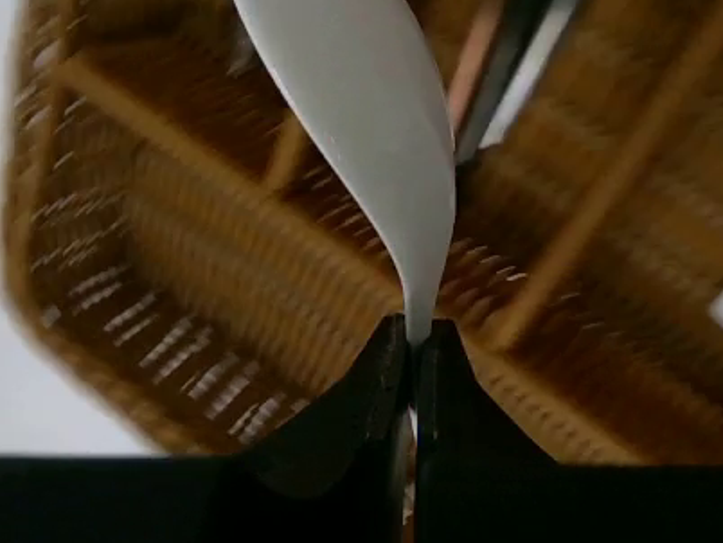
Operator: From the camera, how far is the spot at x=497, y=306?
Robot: 212 millimetres
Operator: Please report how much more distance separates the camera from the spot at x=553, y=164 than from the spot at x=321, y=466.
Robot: 149 millimetres
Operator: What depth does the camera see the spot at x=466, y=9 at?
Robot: 221 millimetres
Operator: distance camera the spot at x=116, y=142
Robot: 292 millimetres
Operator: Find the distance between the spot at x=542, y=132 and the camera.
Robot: 223 millimetres
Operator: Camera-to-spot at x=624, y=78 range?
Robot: 204 millimetres
